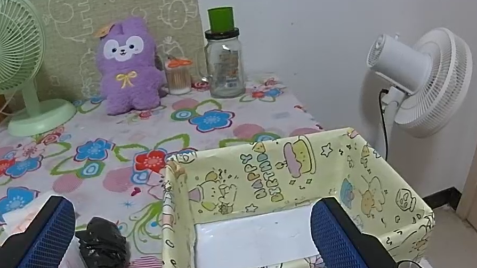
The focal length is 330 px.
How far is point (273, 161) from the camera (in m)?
0.316
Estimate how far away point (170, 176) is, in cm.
28.3
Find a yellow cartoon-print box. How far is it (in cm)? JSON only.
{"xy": [243, 180], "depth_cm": 31.9}
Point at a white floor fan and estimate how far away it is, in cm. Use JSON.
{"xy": [429, 74], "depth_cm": 62.7}
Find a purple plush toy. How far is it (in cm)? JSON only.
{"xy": [130, 84], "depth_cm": 67.3}
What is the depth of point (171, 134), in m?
0.575
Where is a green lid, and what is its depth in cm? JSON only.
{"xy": [219, 16], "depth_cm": 63.7}
